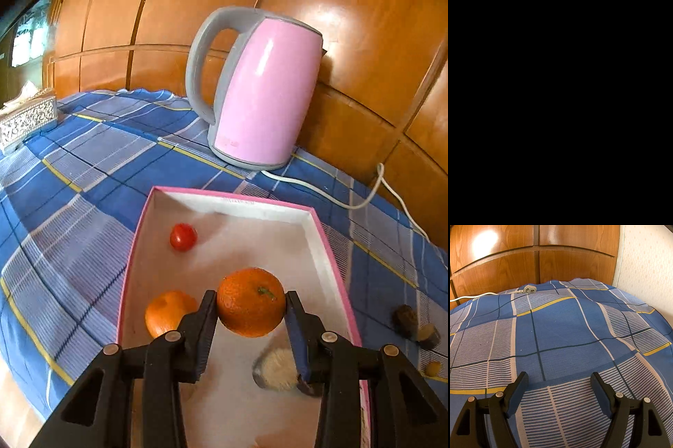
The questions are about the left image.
[request] Need the farther of the small tomato at (183, 237) and the pink-rimmed box at (331, 255) from the camera.
[reply] The pink-rimmed box.
[request] The orange at (251, 302) less wide than 50 millimetres?
[reply] Yes.
[request] distance camera the orange at (251, 302)
[mm]
[reply] About 99 millimetres.
[request] Can I get the width of the small tomato at (183, 237)? [mm]
[reply] About 26 millimetres.
